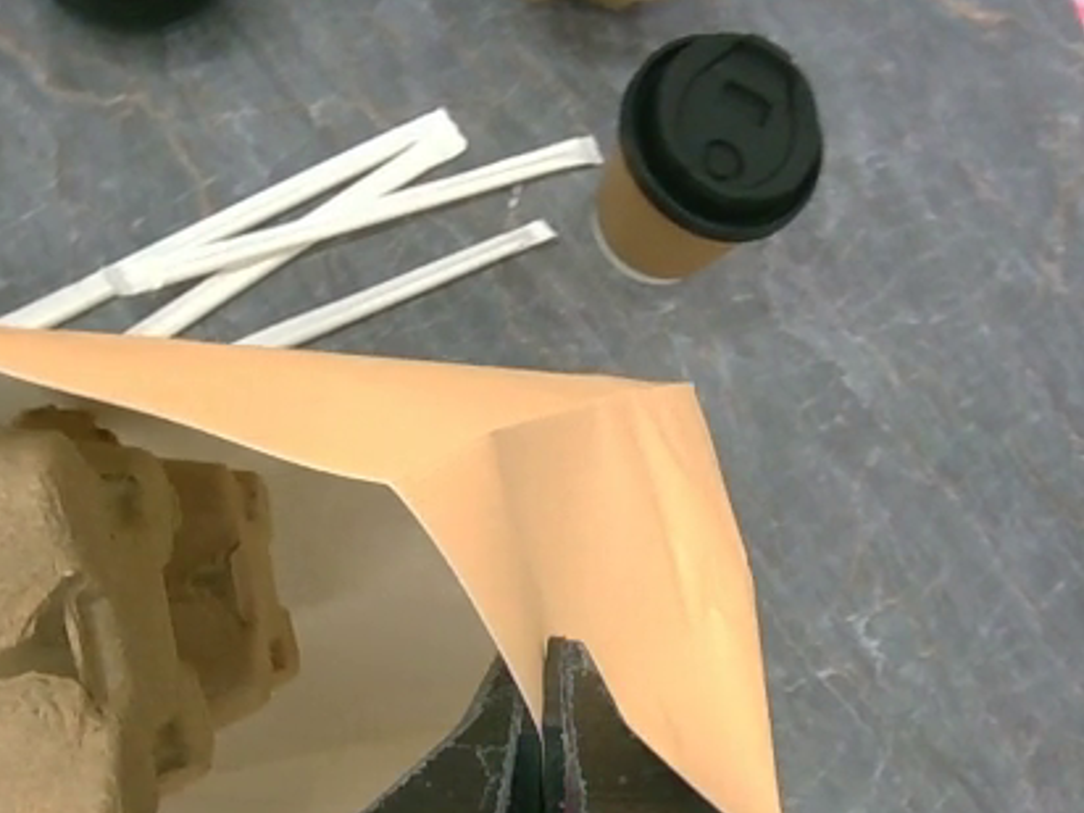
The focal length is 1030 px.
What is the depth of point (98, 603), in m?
0.136
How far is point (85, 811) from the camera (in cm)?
13.1
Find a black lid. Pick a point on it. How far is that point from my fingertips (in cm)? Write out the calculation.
Where the fingertips would meet: pixel (545, 659), depth ≈ 14.9 cm
Black lid: pixel (724, 146), depth ≈ 41.1 cm
Ahead = object depth - fingertip depth = 41.1 - 14.9 = 26.2 cm
Right of the fingertips ≈ 6.9 cm
Down from the fingertips ≈ -16.9 cm
Distance = √(ahead² + right² + down²) = √(26.2² + 6.9² + (-16.9)²) = 31.9 cm
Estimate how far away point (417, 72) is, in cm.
49.2
